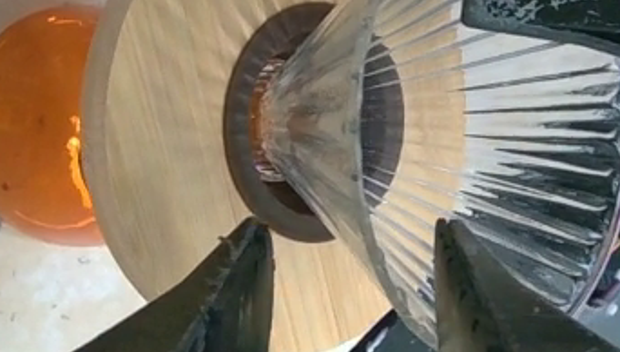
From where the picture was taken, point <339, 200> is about 15.4 centimetres away.
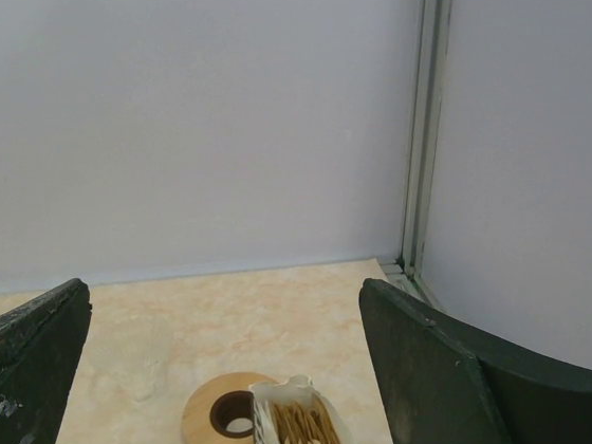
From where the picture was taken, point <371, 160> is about 75.1 centimetres away.
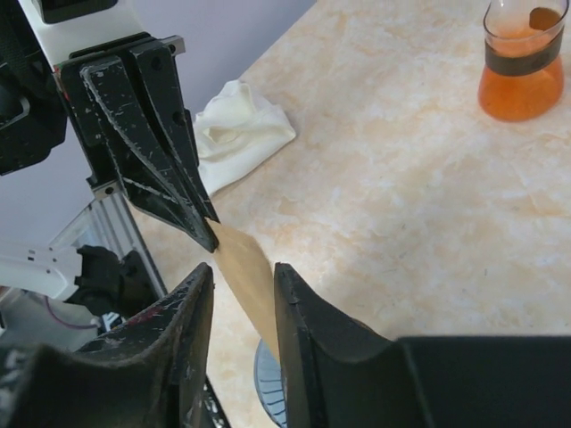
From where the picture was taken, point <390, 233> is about 51.2 centimetres away.
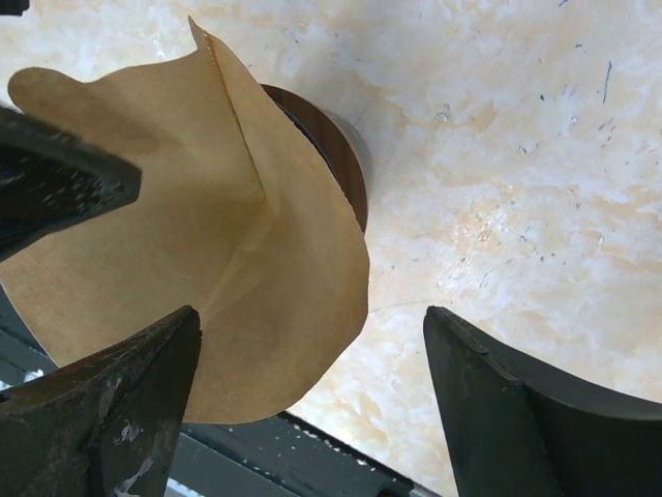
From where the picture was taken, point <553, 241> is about 31.3 centimetres away.
